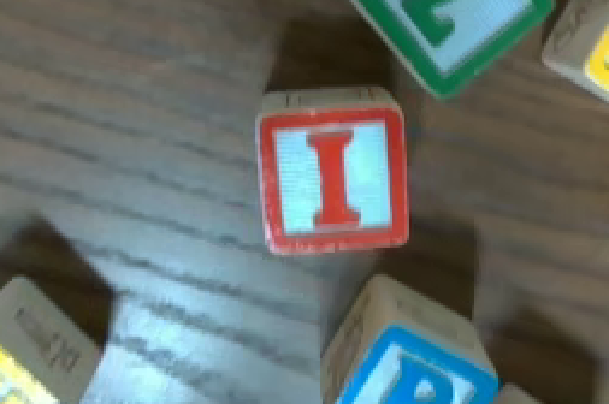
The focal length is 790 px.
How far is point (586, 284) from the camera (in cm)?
20.0
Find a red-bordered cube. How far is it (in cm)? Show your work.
Pixel: (333, 128)
Edge pixels: (261, 174), (405, 165)
Size in the image = sqrt((405 - 261)^2 + (174 - 165)^2) = 144 px
True size ≈ 2.9 cm
Depth = focal length * true size / size in the image = 790 * 2.9 / 144 = 15.9 cm
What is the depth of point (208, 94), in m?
0.185
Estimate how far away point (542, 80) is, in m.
0.187
